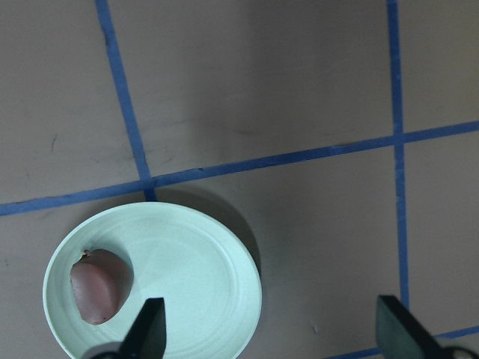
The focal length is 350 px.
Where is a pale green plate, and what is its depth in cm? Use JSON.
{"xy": [188, 261], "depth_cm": 33.9}
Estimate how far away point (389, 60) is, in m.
0.312
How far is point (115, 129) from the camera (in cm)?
30.6
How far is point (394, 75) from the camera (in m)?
0.316
